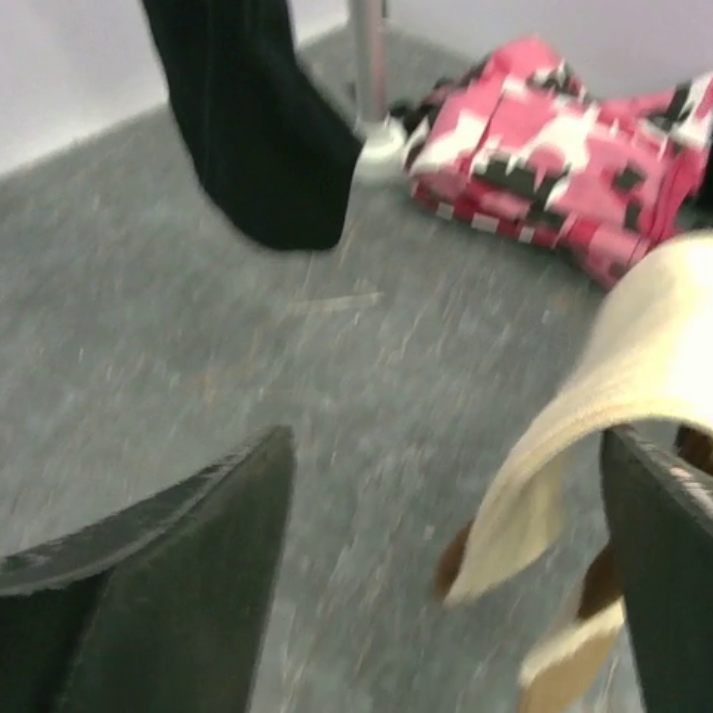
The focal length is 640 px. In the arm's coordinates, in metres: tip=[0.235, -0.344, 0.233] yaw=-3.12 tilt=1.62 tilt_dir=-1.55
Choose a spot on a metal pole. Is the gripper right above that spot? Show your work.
Metal pole: pixel (376, 63)
Where the gripper would land: (424, 697)
Gap right in the picture: about -0.051 m
Gap up in the picture: about 0.419 m
Picture right, in the arm's axes = (cos(yaw), sin(yaw)) = (cos(-3.12), sin(-3.12)) = (-1.000, -0.022)
Picture up, in the arm's axes = (-sin(yaw), cos(yaw)) = (0.022, -1.000)
Move = gap right * picture right + gap up * picture up = -0.051 * (-1.000, -0.022) + 0.419 * (0.022, -1.000) = (0.060, -0.418) m
New position = tip + move = (0.235, -0.344) + (0.060, -0.418) = (0.295, -0.762) m
Length of the move = sqrt(0.060^2 + (-0.418)^2) = 0.422 m
Lined up (within 0.02 m)? 0.422 >= 0.02, so no
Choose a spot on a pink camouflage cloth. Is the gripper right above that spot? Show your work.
Pink camouflage cloth: pixel (563, 170)
Where the gripper would land: (424, 697)
Gap right in the picture: about 0.096 m
Gap up in the picture: about 0.349 m
Picture right, in the arm's axes = (cos(yaw), sin(yaw)) = (cos(-3.12), sin(-3.12)) = (-1.000, -0.022)
Picture up, in the arm's axes = (-sin(yaw), cos(yaw)) = (0.022, -1.000)
Move = gap right * picture right + gap up * picture up = 0.096 * (-1.000, -0.022) + 0.349 * (0.022, -1.000) = (-0.088, -0.351) m
New position = tip + move = (0.235, -0.344) + (-0.088, -0.351) = (0.147, -0.695) m
Length of the move = sqrt((-0.088)^2 + (-0.351)^2) = 0.362 m
Lined up (within 0.02 m)? 0.362 >= 0.02, so no
